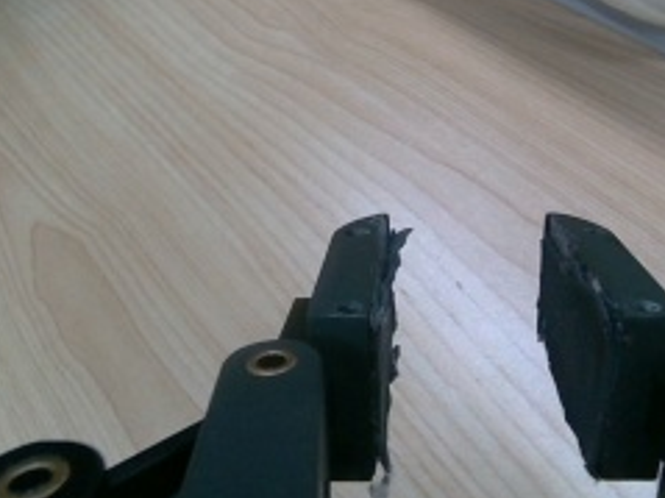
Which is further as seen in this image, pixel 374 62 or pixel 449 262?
pixel 374 62

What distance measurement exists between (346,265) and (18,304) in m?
0.187

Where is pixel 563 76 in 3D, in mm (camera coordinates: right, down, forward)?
(87, -65, 217)

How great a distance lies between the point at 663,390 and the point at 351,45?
216 mm

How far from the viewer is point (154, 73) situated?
11.11 inches

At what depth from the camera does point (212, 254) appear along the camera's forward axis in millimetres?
222

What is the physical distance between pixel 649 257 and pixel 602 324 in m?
0.119

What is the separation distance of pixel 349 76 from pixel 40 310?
0.144m

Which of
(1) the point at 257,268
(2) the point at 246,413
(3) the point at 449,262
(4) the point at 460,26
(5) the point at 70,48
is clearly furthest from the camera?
(5) the point at 70,48

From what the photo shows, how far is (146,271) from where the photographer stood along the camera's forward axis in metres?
0.227

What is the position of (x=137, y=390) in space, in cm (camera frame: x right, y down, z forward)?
(-6.1, 4.5, 20.4)

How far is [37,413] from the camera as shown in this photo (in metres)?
0.210

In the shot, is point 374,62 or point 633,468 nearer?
point 633,468

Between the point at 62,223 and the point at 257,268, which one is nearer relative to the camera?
the point at 257,268

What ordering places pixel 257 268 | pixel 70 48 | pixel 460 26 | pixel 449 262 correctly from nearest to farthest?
pixel 449 262 < pixel 257 268 < pixel 460 26 < pixel 70 48

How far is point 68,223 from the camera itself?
250mm

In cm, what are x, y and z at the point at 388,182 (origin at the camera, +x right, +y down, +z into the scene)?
(2.0, -2.4, 21.6)

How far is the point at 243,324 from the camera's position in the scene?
0.669 feet

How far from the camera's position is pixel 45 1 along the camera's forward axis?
33.7 centimetres

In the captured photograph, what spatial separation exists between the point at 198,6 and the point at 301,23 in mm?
59

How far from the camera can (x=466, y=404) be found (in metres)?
0.169

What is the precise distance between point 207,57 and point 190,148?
53mm

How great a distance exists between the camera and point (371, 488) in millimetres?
164
